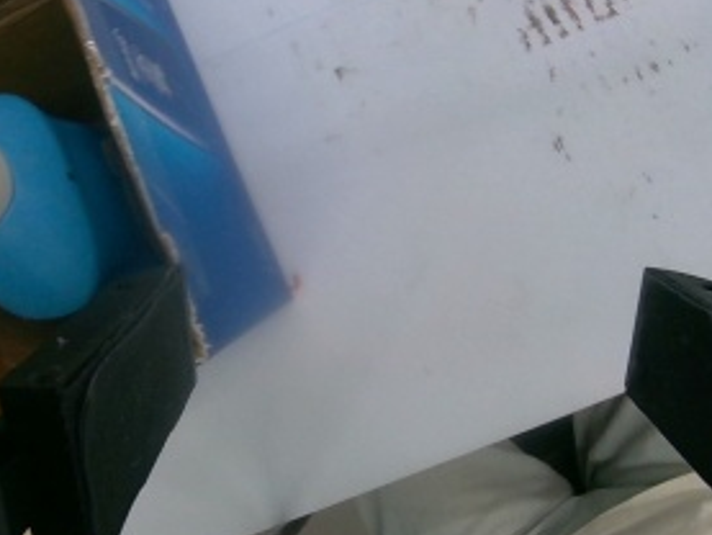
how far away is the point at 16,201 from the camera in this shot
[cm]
Looks like 19 centimetres.
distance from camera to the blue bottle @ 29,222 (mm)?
Maybe 189 millimetres.
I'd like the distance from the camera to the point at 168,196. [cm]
Depth: 21 centimetres.
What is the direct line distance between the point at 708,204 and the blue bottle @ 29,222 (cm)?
Somewhere around 37 centimetres.
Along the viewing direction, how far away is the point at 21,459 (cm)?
6 centimetres or so.
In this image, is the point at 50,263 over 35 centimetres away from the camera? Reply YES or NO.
NO.
